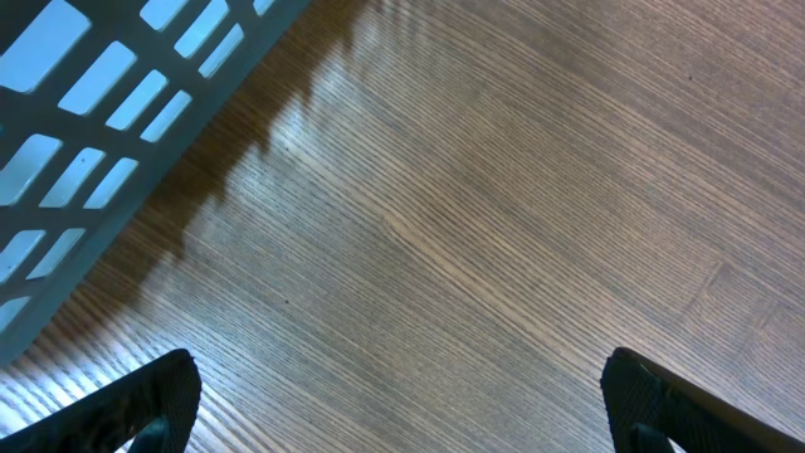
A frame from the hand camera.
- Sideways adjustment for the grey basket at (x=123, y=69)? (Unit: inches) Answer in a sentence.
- To be in line with the grey basket at (x=123, y=69), the fingertips should slide 3.8 inches left.
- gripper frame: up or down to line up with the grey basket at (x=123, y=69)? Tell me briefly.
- The gripper should go up.
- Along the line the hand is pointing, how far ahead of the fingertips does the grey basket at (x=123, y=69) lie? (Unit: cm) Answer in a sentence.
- In the pointing direction, the distance still to close between the jaws and the grey basket at (x=123, y=69) is 7.7 centimetres.
